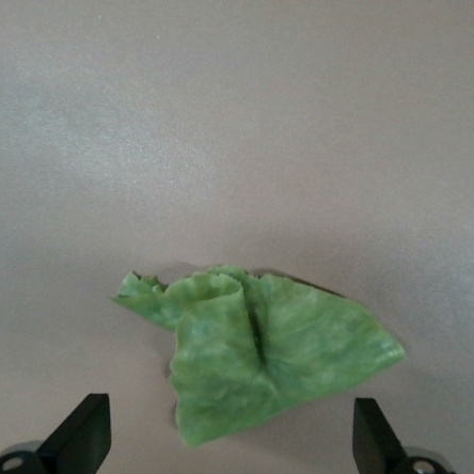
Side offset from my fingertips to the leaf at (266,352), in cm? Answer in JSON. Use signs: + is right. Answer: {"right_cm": 1.4}
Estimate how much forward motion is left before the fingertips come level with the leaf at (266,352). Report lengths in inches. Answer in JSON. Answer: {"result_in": 1.8}
